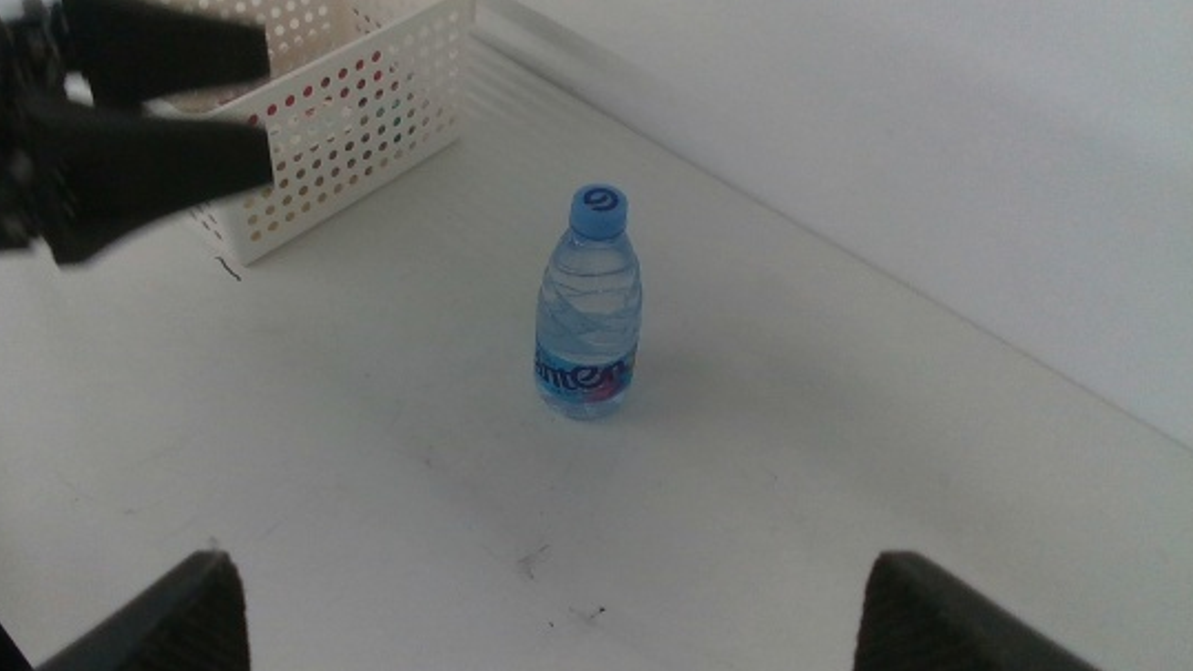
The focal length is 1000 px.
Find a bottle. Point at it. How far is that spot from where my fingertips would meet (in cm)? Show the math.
Where the fingertips would meet: pixel (555, 626), depth ≈ 11.9 cm
Bottle: pixel (592, 306), depth ≈ 58.2 cm
Ahead = object depth - fingertip depth = 58.2 - 11.9 = 46.3 cm
Right of the fingertips ≈ 4.7 cm
Down from the fingertips ≈ -6.2 cm
Straight-line distance = √(ahead² + right² + down²) = √(46.3² + 4.7² + (-6.2)²) = 46.9 cm
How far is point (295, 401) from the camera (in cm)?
67.4
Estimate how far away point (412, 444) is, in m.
0.653
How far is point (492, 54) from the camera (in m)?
0.936
